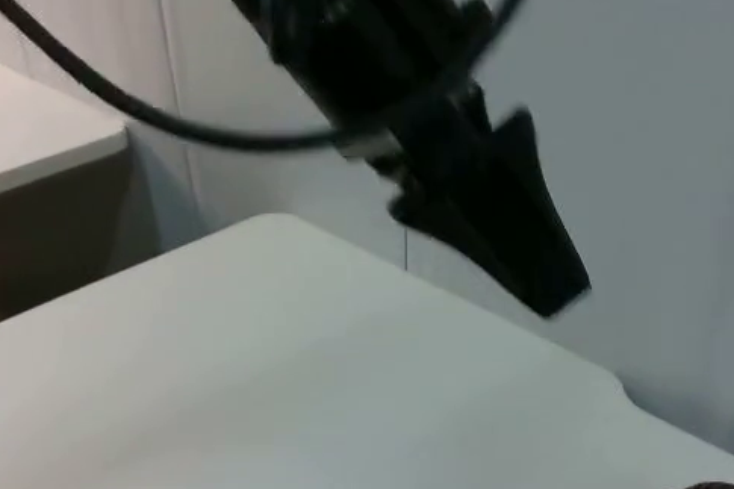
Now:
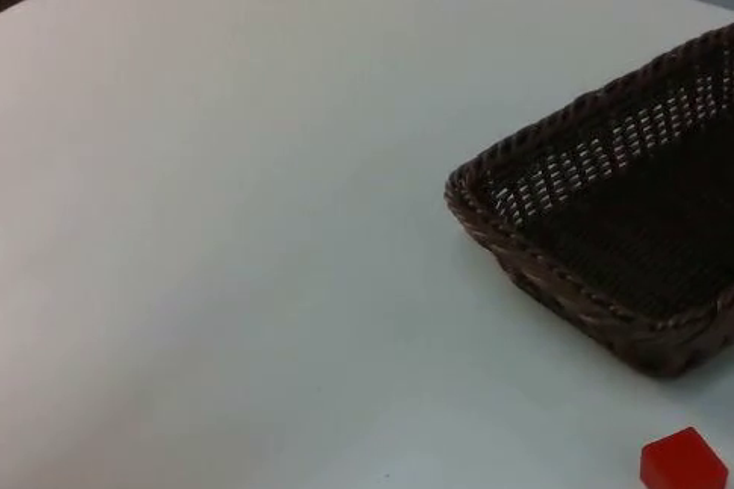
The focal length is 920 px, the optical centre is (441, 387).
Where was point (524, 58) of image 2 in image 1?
[484, 461]
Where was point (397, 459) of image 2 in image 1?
out of view
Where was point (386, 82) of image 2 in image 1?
[346, 473]
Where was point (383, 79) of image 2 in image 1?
[344, 469]
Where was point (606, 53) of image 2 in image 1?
[563, 467]
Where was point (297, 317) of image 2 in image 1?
out of view
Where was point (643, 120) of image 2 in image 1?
out of view
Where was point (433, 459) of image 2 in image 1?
out of view
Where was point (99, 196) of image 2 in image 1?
out of view
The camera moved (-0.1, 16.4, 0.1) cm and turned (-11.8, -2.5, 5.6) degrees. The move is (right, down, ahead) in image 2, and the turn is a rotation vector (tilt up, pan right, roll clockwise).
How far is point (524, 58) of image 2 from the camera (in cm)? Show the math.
In image 1: (484, 461)
Lens distortion: small
Corrected for the turn = (484, 461) rotated by (11.8, 2.5, -5.6) degrees = (522, 264)
Shift in y = 264 - 58 = 206 px
Pixels from centre = 264 - 387 = -123 px
Depth = (focal length * move down - pixels from centre * move ahead) / shift = (920 * 16.4 - (-123) * 0.1) / 206 = (15088 - (-12.3)) / 206 = 15100.3 / 206 = 73.3 cm
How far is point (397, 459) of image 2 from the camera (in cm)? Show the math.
In image 1: out of view, so can't triangulate
Estimated depth ~ 48.9 cm
